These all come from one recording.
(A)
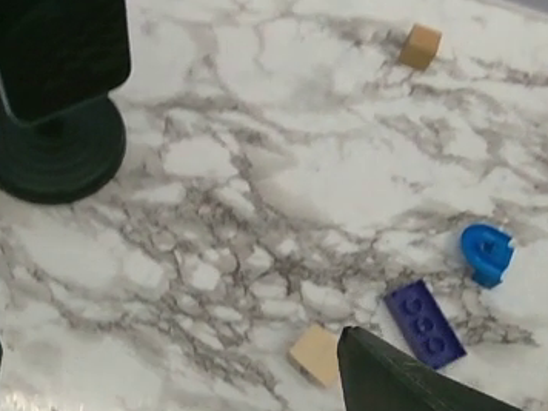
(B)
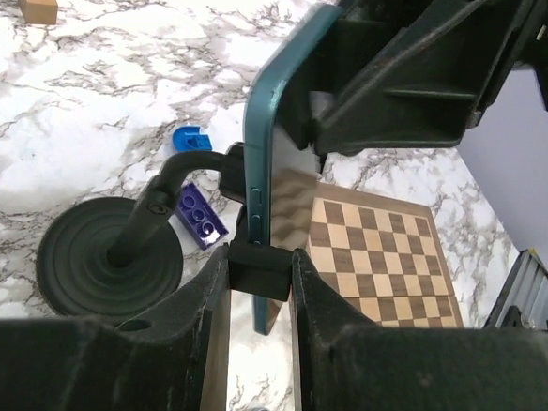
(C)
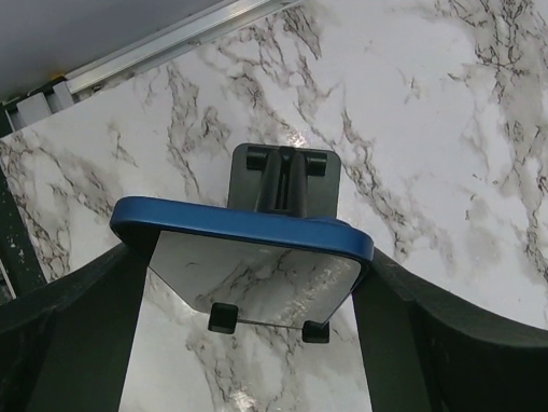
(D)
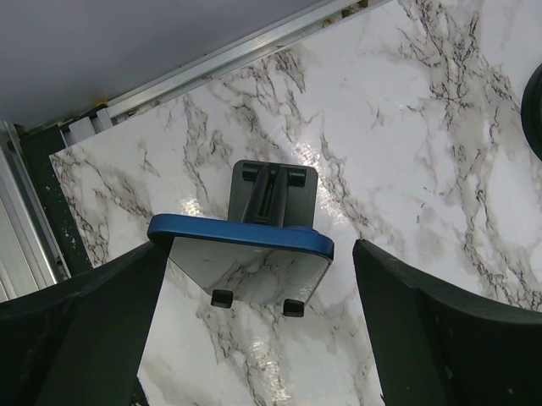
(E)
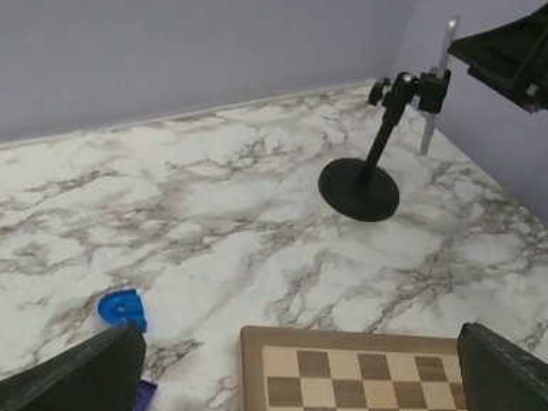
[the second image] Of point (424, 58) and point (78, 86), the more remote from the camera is point (78, 86).
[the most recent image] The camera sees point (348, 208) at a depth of 720 millimeters.
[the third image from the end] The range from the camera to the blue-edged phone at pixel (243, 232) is 111 millimeters.
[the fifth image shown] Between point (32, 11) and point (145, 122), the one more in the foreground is point (32, 11).
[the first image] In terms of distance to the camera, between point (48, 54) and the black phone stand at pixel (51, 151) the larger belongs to the black phone stand at pixel (51, 151).
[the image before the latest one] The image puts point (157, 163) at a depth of 286 millimeters.
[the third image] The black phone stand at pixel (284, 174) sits 242 millimeters from the camera.
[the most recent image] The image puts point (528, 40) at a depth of 504 millimeters.
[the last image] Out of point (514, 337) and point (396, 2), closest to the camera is point (514, 337).
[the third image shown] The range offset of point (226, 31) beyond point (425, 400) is 219 millimeters.
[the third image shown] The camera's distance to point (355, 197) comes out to 278 millimeters.
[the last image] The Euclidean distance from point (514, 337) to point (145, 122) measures 541 millimeters.
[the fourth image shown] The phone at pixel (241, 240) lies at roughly 114 millimeters from the camera.
